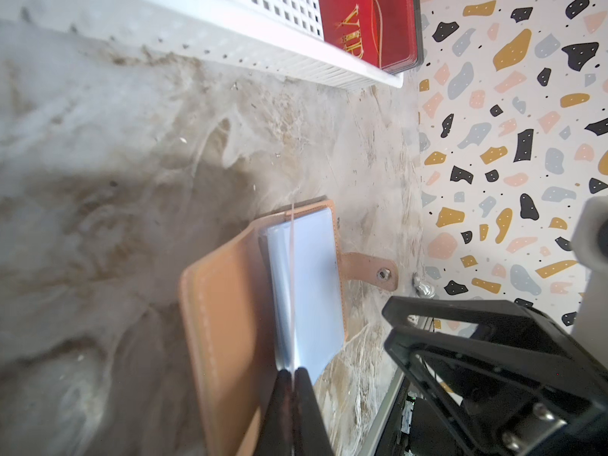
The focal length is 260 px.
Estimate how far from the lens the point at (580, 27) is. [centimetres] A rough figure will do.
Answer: 44 cm.
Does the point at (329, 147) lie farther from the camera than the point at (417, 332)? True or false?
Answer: True.
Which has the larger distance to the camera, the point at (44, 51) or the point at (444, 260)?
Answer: The point at (444, 260).
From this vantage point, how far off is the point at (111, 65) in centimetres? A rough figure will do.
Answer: 8 cm.
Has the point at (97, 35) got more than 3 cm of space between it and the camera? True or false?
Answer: True.
